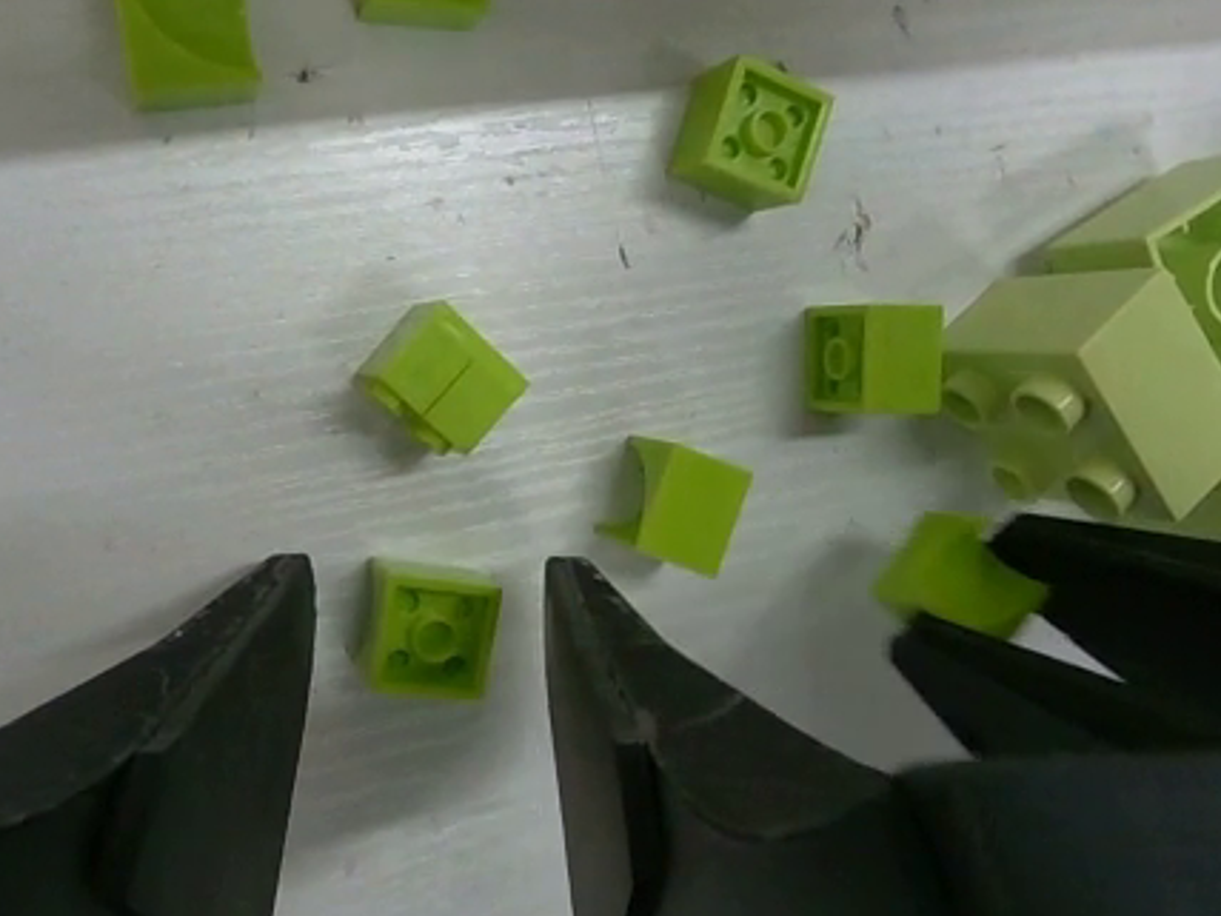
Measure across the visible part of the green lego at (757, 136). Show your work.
Actual span: about 1.9 cm
Edge pixels: (686, 114), (814, 154)
Apparent span = sqrt((814 - 686)^2 + (154 - 114)^2) = 134 px
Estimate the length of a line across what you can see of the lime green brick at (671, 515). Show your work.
Actual span: about 1.6 cm
Edge pixels: (658, 557), (694, 448)
Apparent span = sqrt((694 - 658)^2 + (557 - 448)^2) = 115 px
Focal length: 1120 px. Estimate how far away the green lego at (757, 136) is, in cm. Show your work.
Distance = focal length * actual span / apparent span = 1120 * 1.9 / 134 = 15.9 cm
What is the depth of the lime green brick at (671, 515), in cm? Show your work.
Distance = focal length * actual span / apparent span = 1120 * 1.6 / 115 = 15.6 cm
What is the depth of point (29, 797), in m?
0.071
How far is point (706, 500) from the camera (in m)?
0.154
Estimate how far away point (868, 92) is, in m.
0.172
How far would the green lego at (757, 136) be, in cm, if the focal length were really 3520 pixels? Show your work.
Distance = focal length * actual span / apparent span = 3520 * 1.9 / 134 = 49.9 cm
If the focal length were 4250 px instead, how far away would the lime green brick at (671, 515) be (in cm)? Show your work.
Distance = focal length * actual span / apparent span = 4250 * 1.6 / 115 = 59.1 cm
